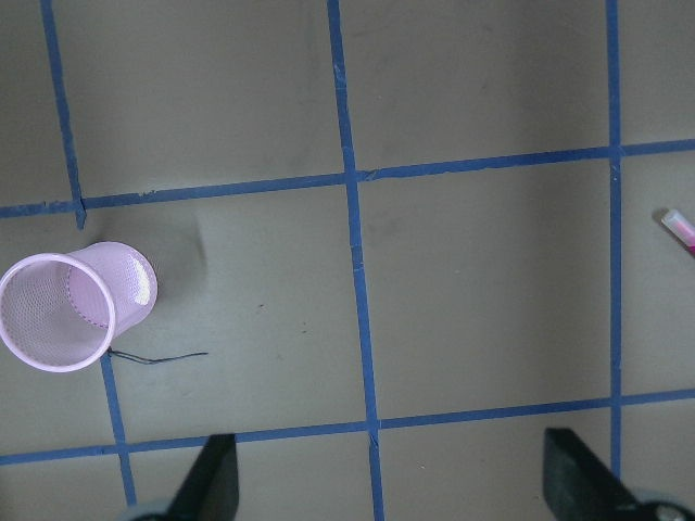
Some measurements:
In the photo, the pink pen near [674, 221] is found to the right of the gripper.
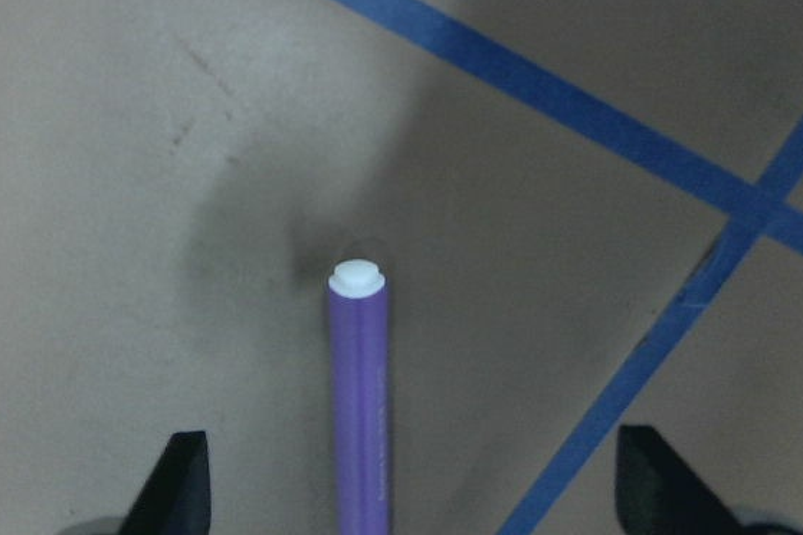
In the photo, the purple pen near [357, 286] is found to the left of the gripper.
